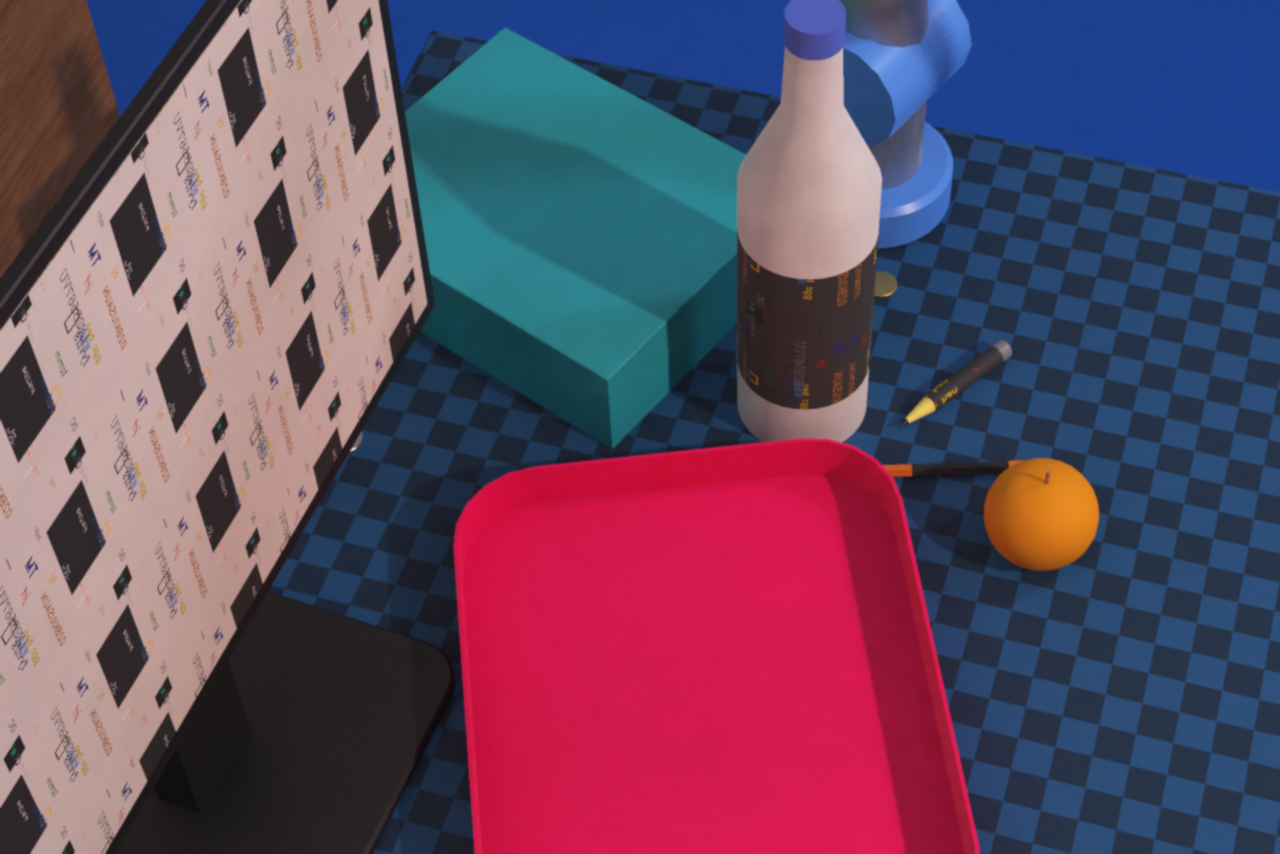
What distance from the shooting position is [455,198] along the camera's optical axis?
54.19 inches

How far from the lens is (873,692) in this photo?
122.4cm

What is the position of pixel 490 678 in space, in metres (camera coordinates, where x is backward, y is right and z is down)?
(-1.238, -0.081, 0.136)

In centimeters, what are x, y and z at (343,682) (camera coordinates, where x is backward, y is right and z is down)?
(-123.1, -15.9, 13.7)

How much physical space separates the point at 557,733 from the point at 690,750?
0.07 metres

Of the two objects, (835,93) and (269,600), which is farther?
(269,600)

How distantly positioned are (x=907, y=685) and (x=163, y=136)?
51.6 centimetres

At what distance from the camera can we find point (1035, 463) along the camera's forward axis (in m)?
1.25

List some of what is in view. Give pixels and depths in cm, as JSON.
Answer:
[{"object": "pencil", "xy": [949, 468], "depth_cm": 131.0}, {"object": "bottle", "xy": [807, 247], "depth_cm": 119.3}]

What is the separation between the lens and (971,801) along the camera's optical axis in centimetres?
118.6

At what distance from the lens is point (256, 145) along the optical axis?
101.3cm

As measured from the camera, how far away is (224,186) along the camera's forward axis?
994mm

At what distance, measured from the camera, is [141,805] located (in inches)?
42.84

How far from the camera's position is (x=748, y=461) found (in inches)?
51.22

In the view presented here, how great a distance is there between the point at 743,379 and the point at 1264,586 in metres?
0.31

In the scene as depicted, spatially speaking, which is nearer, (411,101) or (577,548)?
(577,548)

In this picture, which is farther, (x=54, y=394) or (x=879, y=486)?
(x=879, y=486)

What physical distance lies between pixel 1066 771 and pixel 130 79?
6.379ft
